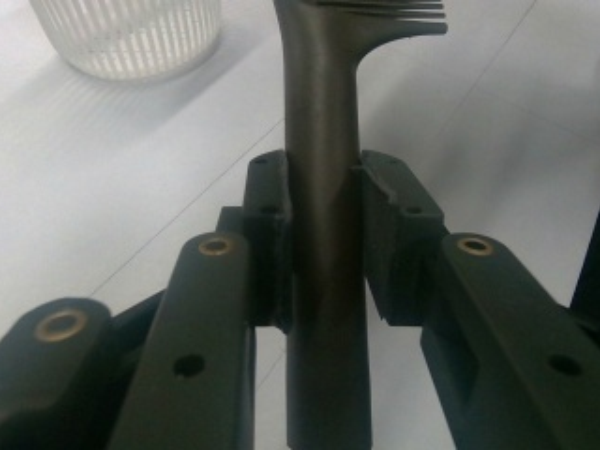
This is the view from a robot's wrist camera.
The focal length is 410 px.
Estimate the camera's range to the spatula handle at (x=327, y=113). 95mm
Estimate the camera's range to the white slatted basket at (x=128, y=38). 256mm
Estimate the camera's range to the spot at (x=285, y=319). 91mm
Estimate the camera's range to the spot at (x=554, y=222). 246mm
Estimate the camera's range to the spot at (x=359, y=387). 97mm
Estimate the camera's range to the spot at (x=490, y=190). 256mm
